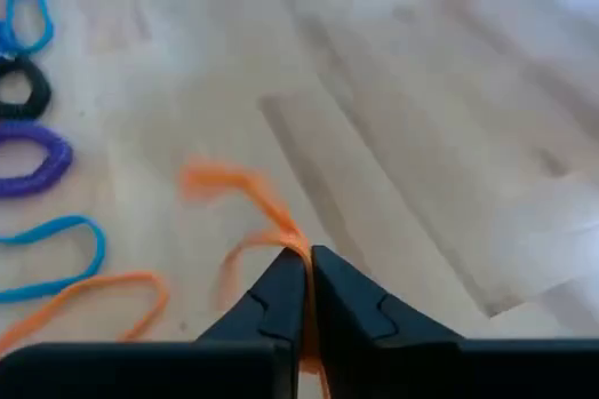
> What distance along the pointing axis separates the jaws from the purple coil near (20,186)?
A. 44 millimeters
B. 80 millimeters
B
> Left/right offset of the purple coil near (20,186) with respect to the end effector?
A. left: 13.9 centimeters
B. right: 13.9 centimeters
A
